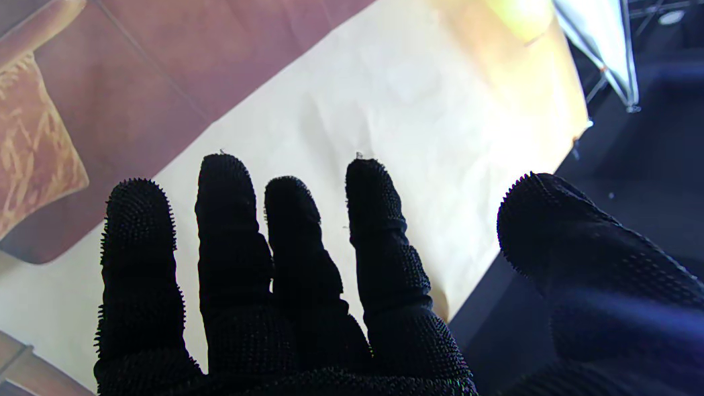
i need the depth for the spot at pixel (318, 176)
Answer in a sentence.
It's about 859mm away.

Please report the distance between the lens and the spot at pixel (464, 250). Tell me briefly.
1032mm, roughly.

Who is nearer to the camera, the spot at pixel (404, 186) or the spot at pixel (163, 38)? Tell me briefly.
Should be the spot at pixel (163, 38).

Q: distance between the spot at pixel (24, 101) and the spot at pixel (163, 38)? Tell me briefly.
249mm

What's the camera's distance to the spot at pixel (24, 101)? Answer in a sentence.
It's about 592mm away.

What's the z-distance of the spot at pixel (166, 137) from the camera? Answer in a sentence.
I'd estimate 716mm.

